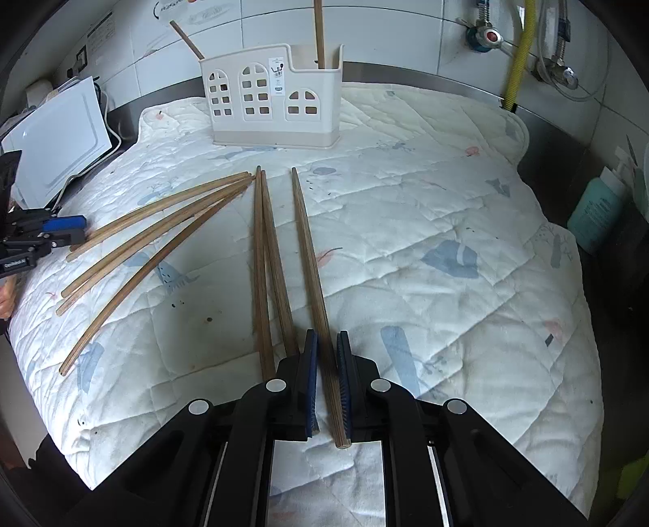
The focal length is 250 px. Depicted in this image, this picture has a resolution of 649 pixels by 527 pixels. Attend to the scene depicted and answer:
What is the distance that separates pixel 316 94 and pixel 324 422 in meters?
0.306

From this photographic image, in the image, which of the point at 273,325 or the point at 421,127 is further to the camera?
the point at 421,127

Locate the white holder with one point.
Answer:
(276, 97)

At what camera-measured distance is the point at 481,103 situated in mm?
243

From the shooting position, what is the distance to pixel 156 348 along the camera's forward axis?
122 millimetres

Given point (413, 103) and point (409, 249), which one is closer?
point (409, 249)

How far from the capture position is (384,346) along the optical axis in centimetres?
12.5

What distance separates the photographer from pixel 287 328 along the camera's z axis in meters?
0.133

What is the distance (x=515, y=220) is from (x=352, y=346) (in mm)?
219

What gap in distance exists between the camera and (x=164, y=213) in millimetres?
206

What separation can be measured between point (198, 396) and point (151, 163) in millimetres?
375

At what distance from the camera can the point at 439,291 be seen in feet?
0.484

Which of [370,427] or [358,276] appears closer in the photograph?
[370,427]

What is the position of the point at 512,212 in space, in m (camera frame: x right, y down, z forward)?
(0.206, -0.069, 0.209)

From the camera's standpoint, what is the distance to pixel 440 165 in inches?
10.65

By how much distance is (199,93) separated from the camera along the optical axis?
0.347m

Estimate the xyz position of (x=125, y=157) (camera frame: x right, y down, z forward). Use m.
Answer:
(-0.413, -0.247, 0.352)

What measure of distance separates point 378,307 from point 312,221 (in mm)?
88
